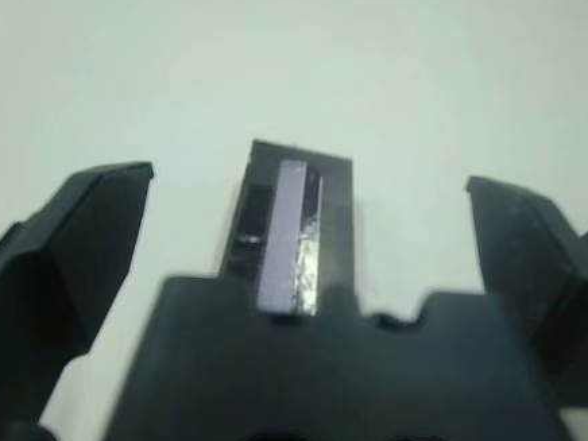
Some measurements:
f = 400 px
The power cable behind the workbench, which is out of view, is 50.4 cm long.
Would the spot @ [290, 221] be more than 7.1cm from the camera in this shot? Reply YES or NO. YES
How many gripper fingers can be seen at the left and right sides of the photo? Two
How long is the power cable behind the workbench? The power cable behind the workbench is 50.4 cm long.
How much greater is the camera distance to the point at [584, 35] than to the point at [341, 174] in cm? 28.1cm
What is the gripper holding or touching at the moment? The gripper's fingers are open and don't appear to be holding anything.
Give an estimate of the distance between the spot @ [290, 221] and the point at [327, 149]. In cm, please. 9.0cm
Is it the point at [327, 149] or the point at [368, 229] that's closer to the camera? the point at [368, 229]
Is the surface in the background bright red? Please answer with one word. No
